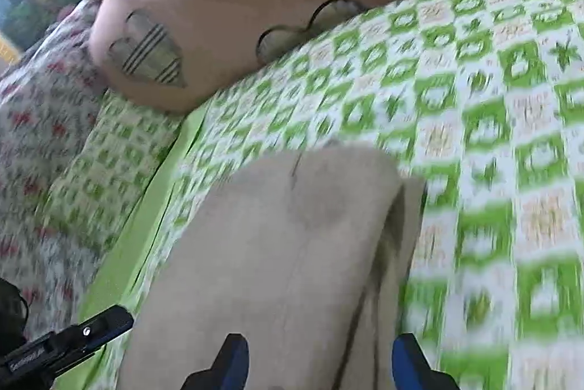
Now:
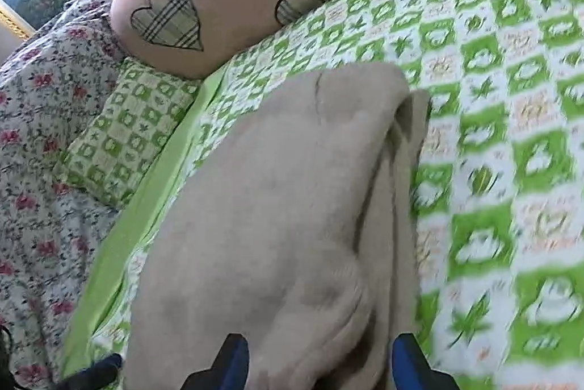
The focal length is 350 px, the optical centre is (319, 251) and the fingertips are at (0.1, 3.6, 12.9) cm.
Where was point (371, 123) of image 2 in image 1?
[355, 239]
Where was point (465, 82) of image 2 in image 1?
[466, 163]
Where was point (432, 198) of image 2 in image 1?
[421, 323]
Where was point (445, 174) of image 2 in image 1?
[438, 294]
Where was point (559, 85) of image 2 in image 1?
[578, 186]
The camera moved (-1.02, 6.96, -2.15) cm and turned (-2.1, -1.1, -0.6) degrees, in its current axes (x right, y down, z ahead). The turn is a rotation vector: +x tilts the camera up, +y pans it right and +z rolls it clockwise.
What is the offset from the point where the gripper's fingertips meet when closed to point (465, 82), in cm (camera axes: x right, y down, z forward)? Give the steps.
Match in image 1: (466, 163)
Lens distortion: too large to triangulate
Depth by eye ~ 24.6 cm
Right of the camera ~ 12.1 cm
Down from the camera ~ -13.9 cm
Offset = (right, down, depth) - fingertips = (12.1, -13.9, 24.6) - (0.1, 3.6, 12.9) = (12.0, -17.5, 11.7) cm
Is that point where the fingertips would close? no
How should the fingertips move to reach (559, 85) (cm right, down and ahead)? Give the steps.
Match in image 1: (578, 186)
Lens distortion: too large to triangulate
Depth by eye ~ 17.2 cm
Right of the camera ~ 16.0 cm
Down from the camera ~ -11.0 cm
Offset = (right, down, depth) - fingertips = (16.0, -11.0, 17.2) - (0.1, 3.6, 12.9) = (15.9, -14.6, 4.3) cm
Is that point where the fingertips would close? no
